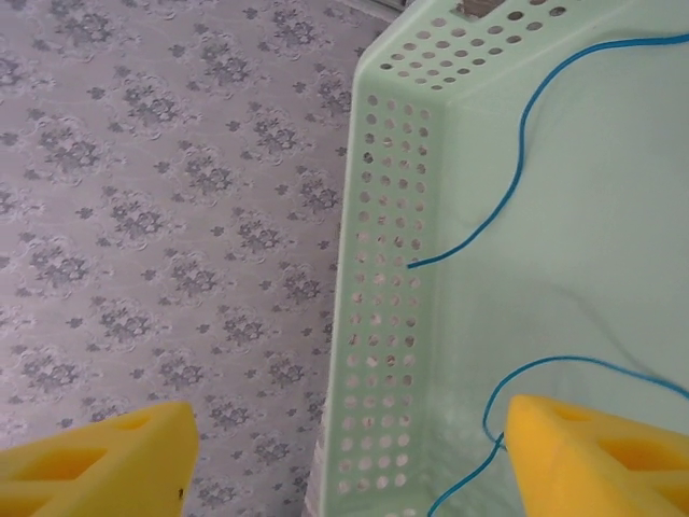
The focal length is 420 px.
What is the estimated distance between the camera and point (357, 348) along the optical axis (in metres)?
0.302

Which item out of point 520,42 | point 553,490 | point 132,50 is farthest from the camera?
point 132,50

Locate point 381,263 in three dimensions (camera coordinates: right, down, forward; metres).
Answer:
(0.027, 0.003, 0.316)

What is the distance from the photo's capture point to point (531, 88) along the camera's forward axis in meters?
0.259

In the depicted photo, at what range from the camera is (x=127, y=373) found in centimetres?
46.6

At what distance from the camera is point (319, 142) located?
495 millimetres

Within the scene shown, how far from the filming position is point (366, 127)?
30.7cm

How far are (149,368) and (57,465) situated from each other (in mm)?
449

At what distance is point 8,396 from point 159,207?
0.246m

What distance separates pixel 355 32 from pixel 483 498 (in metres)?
0.473

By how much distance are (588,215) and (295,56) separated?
1.196 ft

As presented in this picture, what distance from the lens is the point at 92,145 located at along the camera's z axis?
40.6cm

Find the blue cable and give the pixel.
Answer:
[522,127]

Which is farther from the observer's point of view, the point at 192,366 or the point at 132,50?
the point at 192,366

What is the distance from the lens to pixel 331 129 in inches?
19.59

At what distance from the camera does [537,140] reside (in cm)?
25.3

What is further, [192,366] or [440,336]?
[192,366]

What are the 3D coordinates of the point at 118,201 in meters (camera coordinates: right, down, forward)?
(-0.231, -0.058, 0.425)
